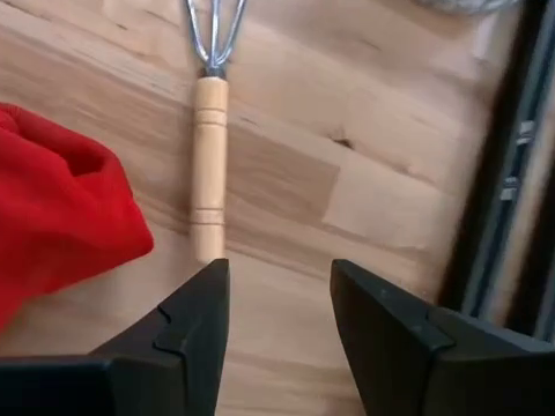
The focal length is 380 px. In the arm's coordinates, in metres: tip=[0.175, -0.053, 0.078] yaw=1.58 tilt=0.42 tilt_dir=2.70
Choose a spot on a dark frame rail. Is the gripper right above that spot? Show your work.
Dark frame rail: at (522, 173)
Where the gripper would land: (236, 244)
Gap right in the picture ≈ 0.177 m
Gap up in the picture ≈ 0.043 m
Picture right, in the arm's axes = (cos(yaw), sin(yaw)) = (cos(1.58), sin(1.58)) = (-0.009, 1.000)
Picture up, in the arm's axes = (-sin(yaw), cos(yaw)) = (-1.000, -0.009)
Move = gap right × picture right + gap up × picture up = 0.177 × (-0.009, 1.000) + 0.043 × (-1.000, -0.009) = (-0.045, 0.177) m
New position = tip + move = (0.175, -0.053) + (-0.045, 0.177) = (0.130, 0.124) m
Distance to move = √((-0.045)² + 0.177²) = 0.183 m
Lined up (within 0.02 m)? 0.183 ≥ 0.02, so no
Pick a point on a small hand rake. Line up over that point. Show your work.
Small hand rake: at (209, 138)
Where the gripper would land: (236, 244)
Gap right in the picture ≈ -0.016 m
Gap up in the picture ≈ 0.055 m
Picture right, in the arm's axes = (cos(yaw), sin(yaw)) = (cos(1.58), sin(1.58)) = (-0.009, 1.000)
Picture up, in the arm's axes = (-sin(yaw), cos(yaw)) = (-1.000, -0.009)
Move = gap right × picture right + gap up × picture up = -0.016 × (-0.009, 1.000) + 0.055 × (-1.000, -0.009) = (-0.055, -0.016) m
New position = tip + move = (0.175, -0.053) + (-0.055, -0.016) = (0.120, -0.069) m
Distance to move = √((-0.055)² + (-0.016)²) = 0.057 m
Lined up before the move (within 0.02 m)? 0.057 ≥ 0.02, so no
